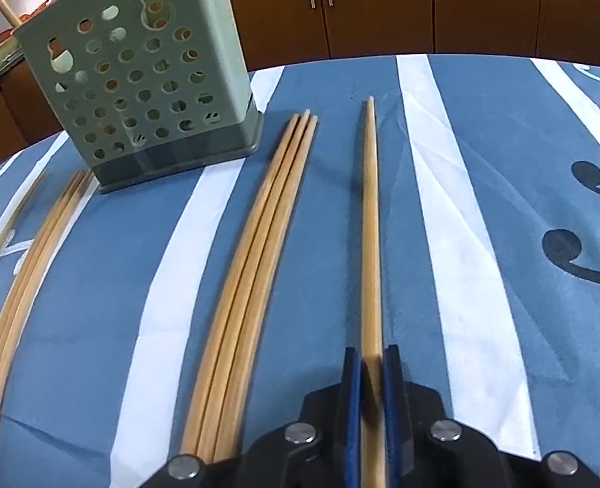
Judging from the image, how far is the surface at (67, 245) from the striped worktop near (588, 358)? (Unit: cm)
Around 29.9 centimetres.

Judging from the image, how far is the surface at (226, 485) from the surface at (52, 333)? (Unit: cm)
Around 16.8 centimetres.

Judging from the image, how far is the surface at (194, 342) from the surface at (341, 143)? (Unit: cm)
Around 14.3 centimetres.

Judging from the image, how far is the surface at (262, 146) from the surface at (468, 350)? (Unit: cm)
Around 17.9 centimetres.

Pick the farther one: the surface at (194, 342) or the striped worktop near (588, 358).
That's the surface at (194, 342).

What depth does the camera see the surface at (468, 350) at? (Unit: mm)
About 122 millimetres from the camera.

